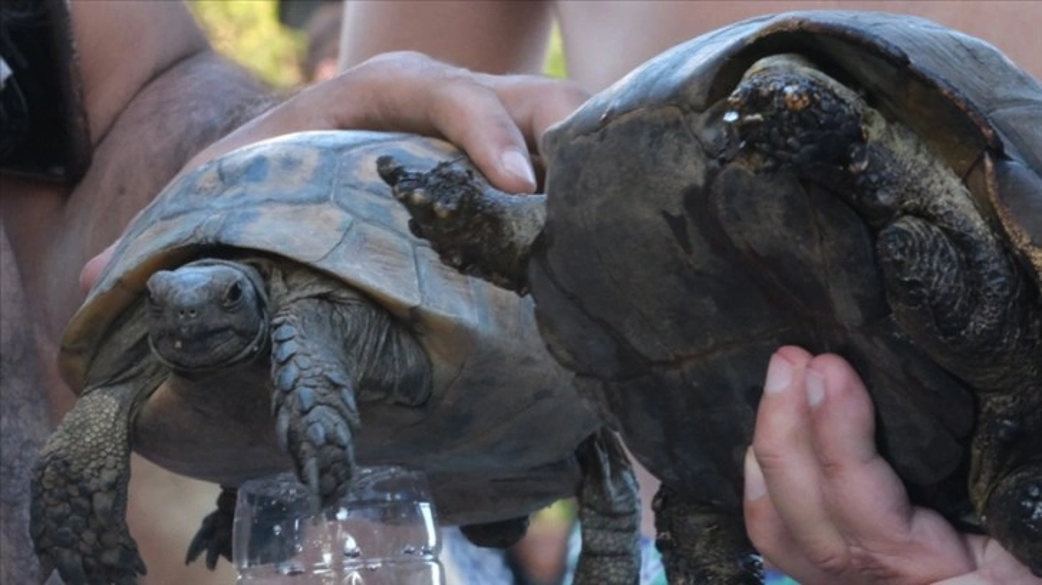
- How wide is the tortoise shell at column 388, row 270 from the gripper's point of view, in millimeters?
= 145
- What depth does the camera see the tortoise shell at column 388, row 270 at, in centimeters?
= 73.2
